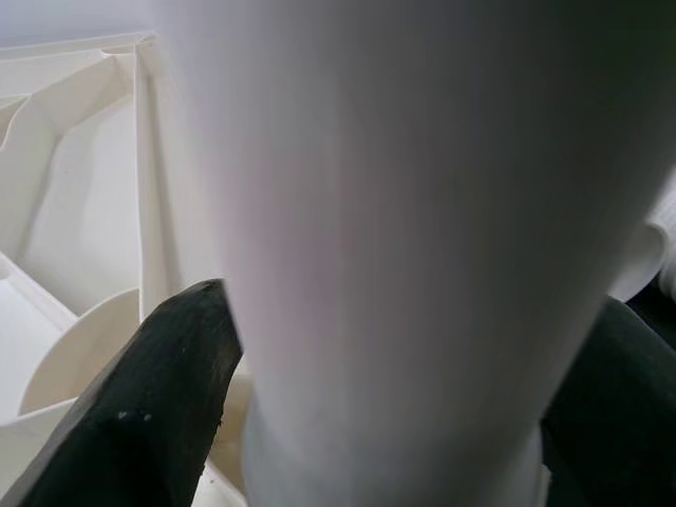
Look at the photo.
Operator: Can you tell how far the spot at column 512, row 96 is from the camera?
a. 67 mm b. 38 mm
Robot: b. 38 mm
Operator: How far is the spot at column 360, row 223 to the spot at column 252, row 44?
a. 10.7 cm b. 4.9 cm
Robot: b. 4.9 cm
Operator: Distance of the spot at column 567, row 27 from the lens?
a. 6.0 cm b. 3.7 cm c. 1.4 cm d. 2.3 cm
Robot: b. 3.7 cm
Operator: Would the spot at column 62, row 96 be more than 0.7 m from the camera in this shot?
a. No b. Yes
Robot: a. No
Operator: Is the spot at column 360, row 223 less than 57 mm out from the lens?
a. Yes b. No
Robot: a. Yes
